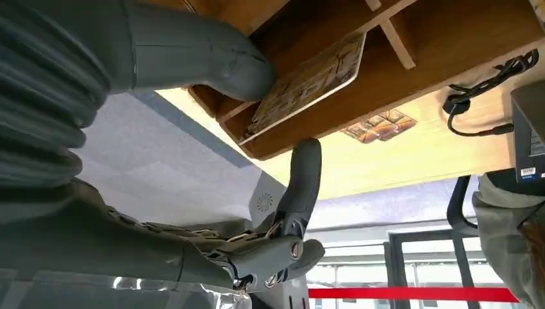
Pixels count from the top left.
Q1. Taking 2m as the threshold, is point [331, 224] beyond it from the camera?
A1. Yes.

Q2. ok so point [382, 42] and point [351, 250], which one is further away from the camera in this shot
A2. Point [351, 250].

Q3. Which object lies further away from the lens, point [464, 46] or point [357, 199]?
A3. Point [357, 199].

